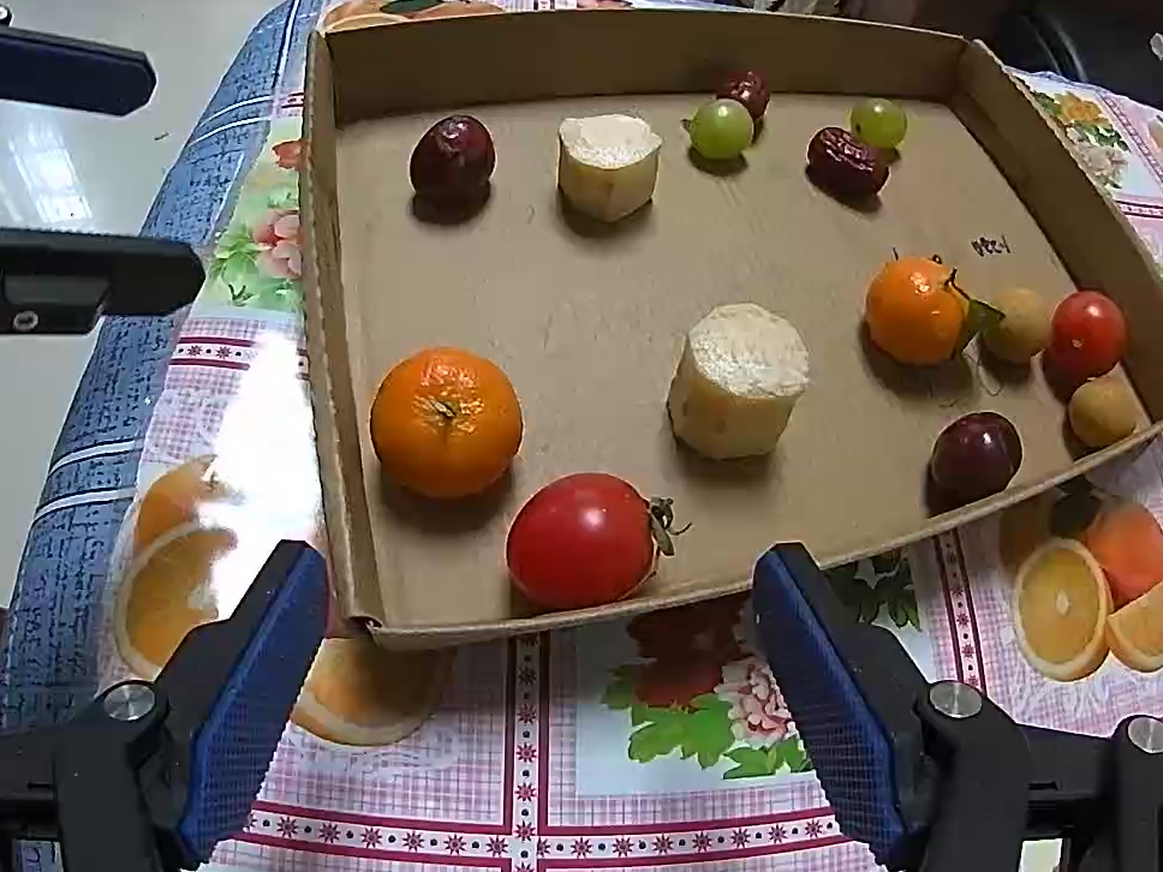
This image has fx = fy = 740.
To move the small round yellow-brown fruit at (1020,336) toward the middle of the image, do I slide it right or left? Left
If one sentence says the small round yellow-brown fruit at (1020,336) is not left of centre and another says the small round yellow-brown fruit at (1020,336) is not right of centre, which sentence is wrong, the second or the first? The second
